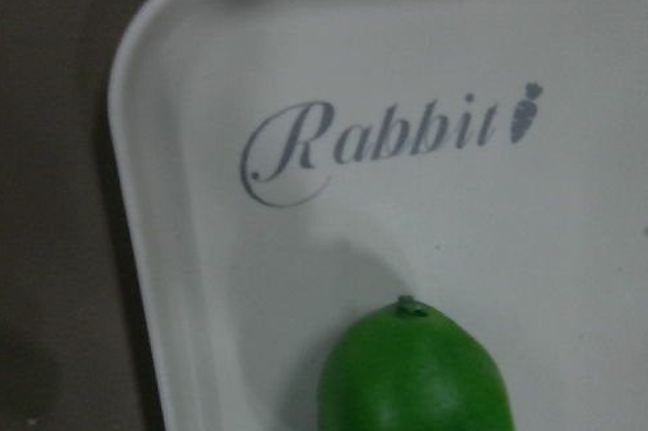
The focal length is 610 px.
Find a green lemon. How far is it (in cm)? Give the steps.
Location: (413, 410)
Endpoints: (318, 396), (506, 396)
Span in the image = 506 − 318 = 188 px
Physical span ≈ 4.6 cm
Depth = focal length × physical span ÷ span in the image = 610 × 4.6 ÷ 188 = 14.9 cm
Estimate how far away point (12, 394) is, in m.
0.160
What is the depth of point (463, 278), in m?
0.183
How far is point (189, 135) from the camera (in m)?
0.152
